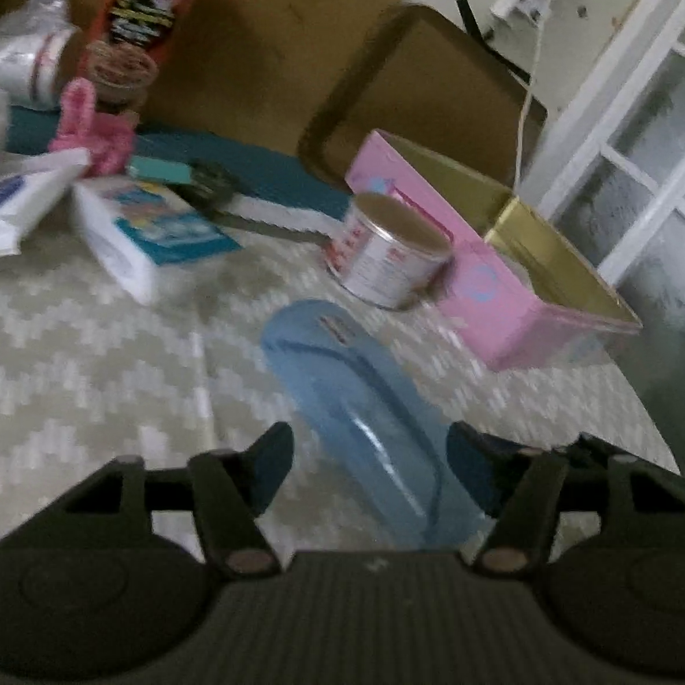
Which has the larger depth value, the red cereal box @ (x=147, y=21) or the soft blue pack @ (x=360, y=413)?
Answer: The red cereal box is the farther one.
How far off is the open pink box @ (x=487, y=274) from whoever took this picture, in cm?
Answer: Somewhere near 32.4 cm.
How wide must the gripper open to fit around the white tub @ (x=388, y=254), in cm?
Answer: About 7.9 cm.
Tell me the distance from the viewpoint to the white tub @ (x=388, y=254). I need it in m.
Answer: I'd estimate 0.289 m.
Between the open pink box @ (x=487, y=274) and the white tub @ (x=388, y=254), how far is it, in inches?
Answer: Somewhere around 3.4 in.
